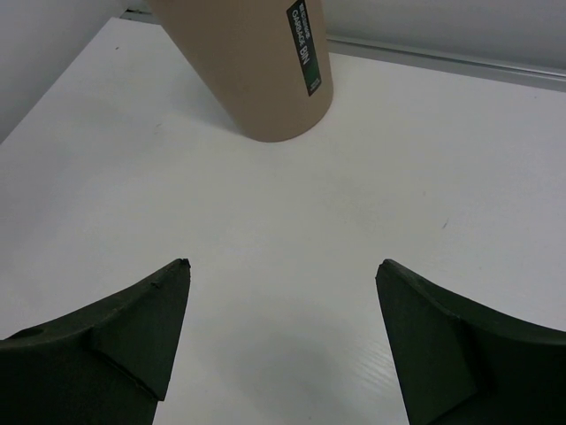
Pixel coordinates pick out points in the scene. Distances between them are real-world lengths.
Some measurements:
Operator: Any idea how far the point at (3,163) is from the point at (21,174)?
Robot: Approximately 7.3 cm.
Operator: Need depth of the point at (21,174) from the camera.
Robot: Approximately 63.3 cm.
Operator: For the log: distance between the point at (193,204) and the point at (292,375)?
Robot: Approximately 26.5 cm.
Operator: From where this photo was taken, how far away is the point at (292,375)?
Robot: Approximately 35.9 cm.
